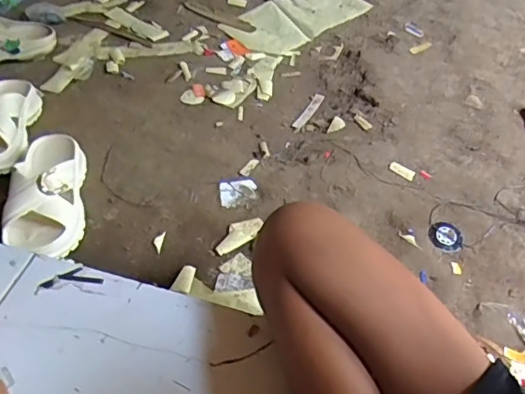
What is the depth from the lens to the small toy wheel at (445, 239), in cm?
82.8
